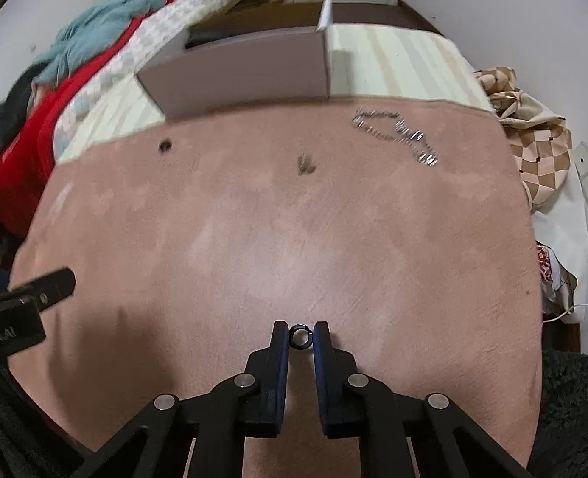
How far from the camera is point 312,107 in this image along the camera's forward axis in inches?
8.12

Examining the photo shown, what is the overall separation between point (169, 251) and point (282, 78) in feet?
0.546

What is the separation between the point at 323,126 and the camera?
0.194 metres

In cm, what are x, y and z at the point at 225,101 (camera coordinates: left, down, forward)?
(6.6, -13.3, 22.1)

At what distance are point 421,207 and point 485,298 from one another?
0.232 ft

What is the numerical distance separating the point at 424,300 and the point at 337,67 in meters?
0.242

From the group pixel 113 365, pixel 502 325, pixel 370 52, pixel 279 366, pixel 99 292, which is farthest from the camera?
pixel 370 52

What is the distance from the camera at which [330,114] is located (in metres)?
0.199

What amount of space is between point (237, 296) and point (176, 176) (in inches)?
4.65

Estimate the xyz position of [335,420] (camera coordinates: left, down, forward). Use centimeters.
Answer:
(-1.1, 4.9, 5.8)

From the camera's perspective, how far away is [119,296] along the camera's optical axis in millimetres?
160

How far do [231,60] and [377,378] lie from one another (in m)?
0.250

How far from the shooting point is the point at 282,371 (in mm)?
82

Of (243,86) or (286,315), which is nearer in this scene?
(286,315)

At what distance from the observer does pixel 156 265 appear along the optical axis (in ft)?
0.542

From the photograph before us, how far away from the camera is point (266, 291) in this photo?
14.6cm

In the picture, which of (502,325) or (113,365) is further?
(113,365)

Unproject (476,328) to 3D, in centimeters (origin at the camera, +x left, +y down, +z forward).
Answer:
(-10.5, 4.9, 11.7)

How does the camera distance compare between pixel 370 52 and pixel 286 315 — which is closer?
pixel 286 315

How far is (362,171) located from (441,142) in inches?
2.98

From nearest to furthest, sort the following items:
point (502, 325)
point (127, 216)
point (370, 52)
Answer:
point (502, 325)
point (127, 216)
point (370, 52)

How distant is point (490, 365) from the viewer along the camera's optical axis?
106 mm

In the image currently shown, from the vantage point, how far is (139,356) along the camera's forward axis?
139 mm
